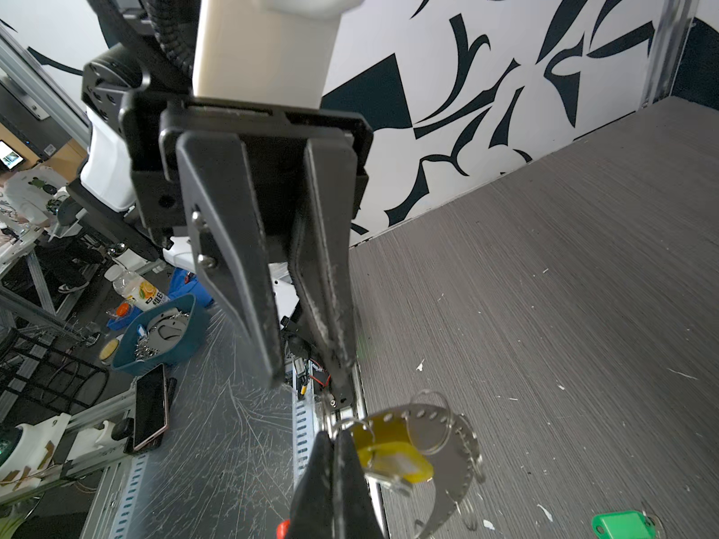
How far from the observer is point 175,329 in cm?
72.7

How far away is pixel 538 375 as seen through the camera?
0.423m

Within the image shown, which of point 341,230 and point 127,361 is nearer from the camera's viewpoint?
point 341,230

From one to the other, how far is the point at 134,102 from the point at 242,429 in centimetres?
55.5

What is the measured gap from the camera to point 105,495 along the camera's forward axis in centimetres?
54.6

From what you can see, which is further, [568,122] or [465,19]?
[568,122]

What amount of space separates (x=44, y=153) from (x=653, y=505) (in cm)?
92.9

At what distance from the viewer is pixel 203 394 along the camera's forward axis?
2.004ft

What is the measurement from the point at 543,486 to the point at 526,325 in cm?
19.2

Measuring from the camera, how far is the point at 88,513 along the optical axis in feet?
1.763

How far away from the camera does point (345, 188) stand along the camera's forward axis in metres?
0.114

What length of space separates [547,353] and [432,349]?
5.97 inches

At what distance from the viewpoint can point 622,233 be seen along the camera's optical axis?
50.5 cm

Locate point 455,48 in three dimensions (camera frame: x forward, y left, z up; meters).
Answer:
(0.569, -0.169, 0.374)

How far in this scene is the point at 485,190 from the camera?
26.52 inches

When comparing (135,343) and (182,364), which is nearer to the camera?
(182,364)

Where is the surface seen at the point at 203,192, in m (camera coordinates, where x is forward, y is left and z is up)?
(0.093, 0.050, 0.023)

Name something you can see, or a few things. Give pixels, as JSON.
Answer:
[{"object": "keyring", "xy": [459, 434]}, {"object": "yellow key", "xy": [392, 459]}]
